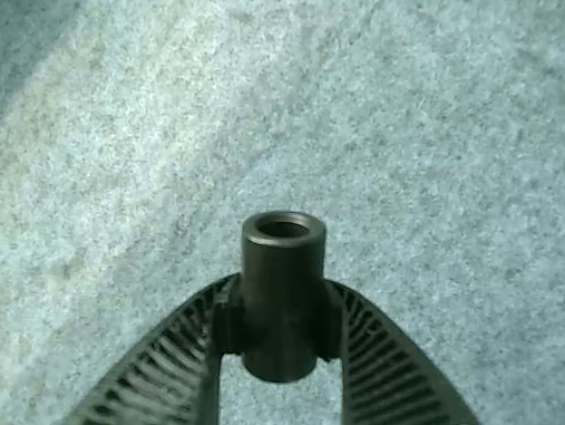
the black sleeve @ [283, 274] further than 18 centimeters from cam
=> No.
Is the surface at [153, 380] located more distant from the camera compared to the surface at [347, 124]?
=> No.
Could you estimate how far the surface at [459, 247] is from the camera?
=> It's roughly 15.9 centimeters from the lens.
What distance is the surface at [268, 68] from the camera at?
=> Somewhere near 19.9 centimeters.
